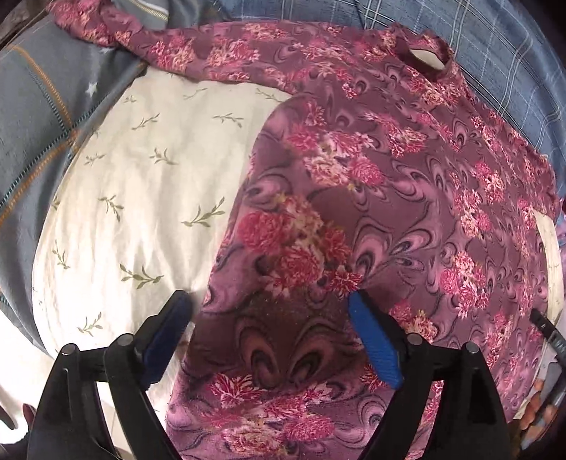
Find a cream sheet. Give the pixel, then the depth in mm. [134, 196], 115 mm
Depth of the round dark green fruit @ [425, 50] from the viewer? I don't see the round dark green fruit anywhere in the frame.
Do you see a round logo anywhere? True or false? False
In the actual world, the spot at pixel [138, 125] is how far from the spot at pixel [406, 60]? About 322 mm
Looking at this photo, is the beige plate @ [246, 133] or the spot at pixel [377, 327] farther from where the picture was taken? I can't spot any beige plate.
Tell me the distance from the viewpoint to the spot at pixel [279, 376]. About 94 mm
